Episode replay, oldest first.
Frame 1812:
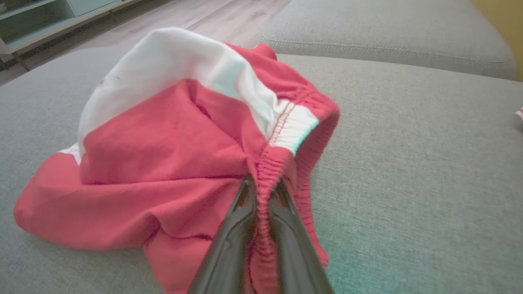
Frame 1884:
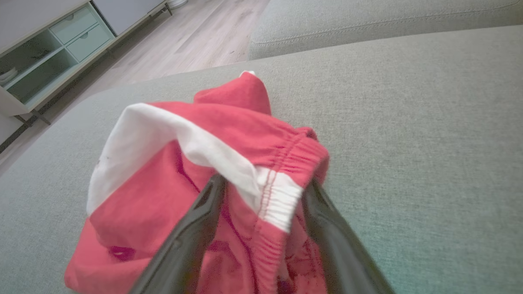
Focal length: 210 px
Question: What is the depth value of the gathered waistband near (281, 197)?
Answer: 0.090 m

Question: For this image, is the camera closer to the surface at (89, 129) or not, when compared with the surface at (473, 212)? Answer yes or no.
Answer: No

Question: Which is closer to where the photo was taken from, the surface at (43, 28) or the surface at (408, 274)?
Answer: The surface at (408, 274)

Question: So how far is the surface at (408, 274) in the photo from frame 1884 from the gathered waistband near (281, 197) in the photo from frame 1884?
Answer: 0.094 m

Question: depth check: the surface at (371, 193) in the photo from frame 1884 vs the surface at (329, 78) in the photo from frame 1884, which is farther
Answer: The surface at (329, 78) in the photo from frame 1884

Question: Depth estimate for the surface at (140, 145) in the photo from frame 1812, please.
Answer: 0.113 m

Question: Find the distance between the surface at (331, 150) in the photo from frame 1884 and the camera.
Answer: 0.181 m

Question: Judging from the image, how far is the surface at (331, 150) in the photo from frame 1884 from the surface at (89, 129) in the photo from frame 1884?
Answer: 0.400 m

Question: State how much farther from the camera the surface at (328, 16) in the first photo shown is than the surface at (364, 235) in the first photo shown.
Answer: 0.381 m

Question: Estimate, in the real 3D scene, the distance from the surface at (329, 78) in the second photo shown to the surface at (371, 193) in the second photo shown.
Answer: 0.151 m

